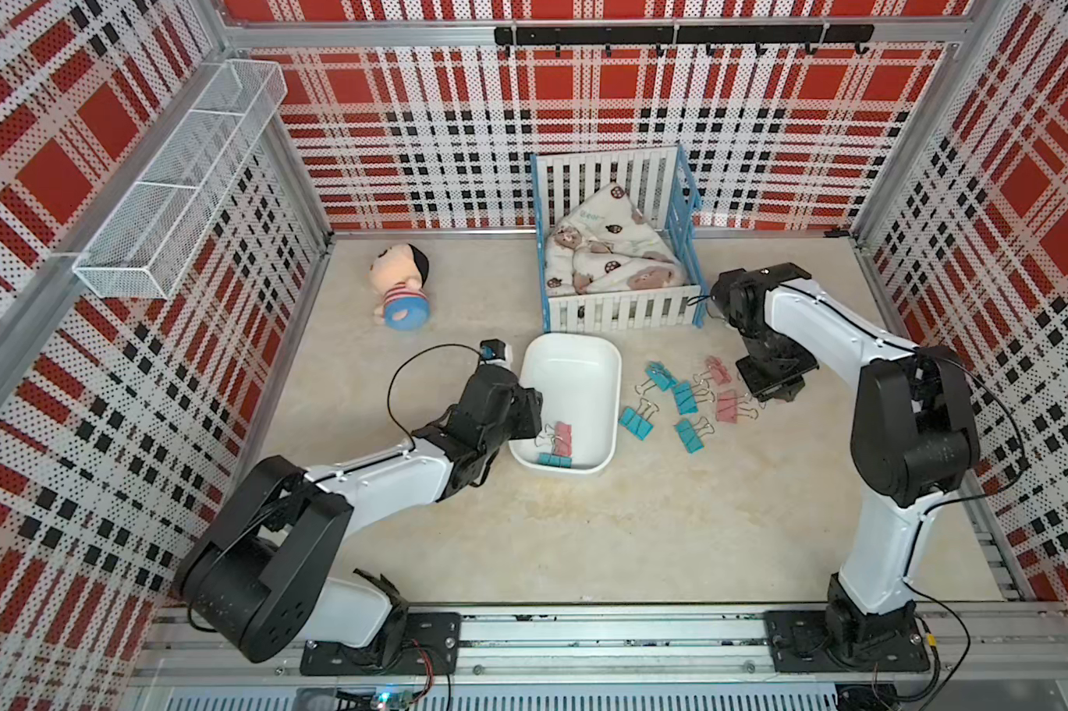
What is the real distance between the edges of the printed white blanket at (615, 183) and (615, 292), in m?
0.227
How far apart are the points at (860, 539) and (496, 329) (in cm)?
67.1
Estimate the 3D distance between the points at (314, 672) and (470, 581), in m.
0.214
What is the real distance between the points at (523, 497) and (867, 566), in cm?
46.9
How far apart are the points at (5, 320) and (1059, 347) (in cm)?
125.0
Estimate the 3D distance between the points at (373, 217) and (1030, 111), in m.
1.190
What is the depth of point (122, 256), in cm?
68.0
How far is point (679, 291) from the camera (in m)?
1.014
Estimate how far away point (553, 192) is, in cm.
113.6
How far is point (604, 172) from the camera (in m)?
1.116
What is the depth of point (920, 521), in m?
0.558
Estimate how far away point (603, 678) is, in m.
0.730
